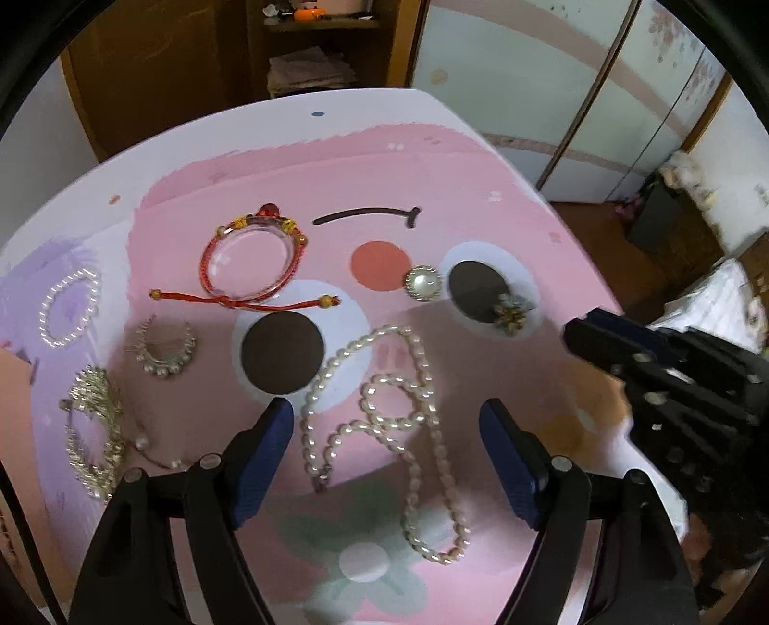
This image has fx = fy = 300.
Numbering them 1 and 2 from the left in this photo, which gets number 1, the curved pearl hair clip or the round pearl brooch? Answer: the curved pearl hair clip
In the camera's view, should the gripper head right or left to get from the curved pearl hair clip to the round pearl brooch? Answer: right
